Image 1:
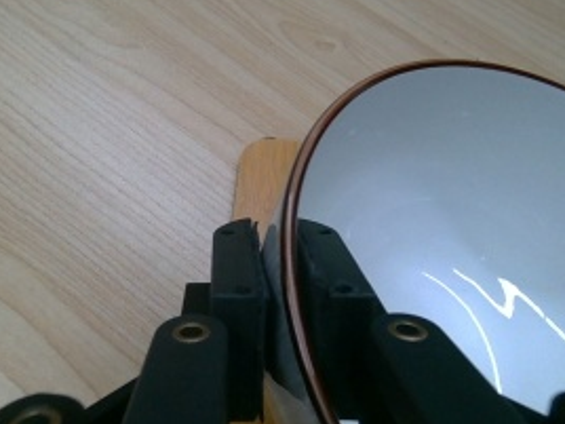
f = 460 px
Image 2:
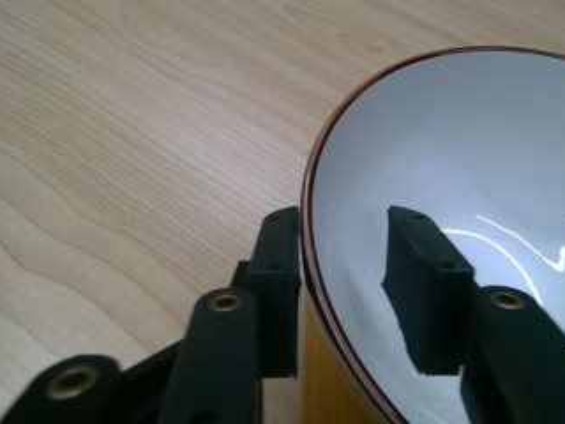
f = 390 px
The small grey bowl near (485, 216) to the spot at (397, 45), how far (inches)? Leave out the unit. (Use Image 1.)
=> 4.2
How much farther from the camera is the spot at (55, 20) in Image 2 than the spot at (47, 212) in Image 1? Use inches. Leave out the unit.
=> 2.9
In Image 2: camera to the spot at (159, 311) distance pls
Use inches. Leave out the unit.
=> 5.5
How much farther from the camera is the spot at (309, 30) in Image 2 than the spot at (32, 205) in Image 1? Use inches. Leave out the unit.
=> 2.7
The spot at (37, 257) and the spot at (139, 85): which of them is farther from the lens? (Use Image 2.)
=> spot at (139, 85)
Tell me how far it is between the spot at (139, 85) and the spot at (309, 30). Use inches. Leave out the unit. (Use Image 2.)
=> 3.8
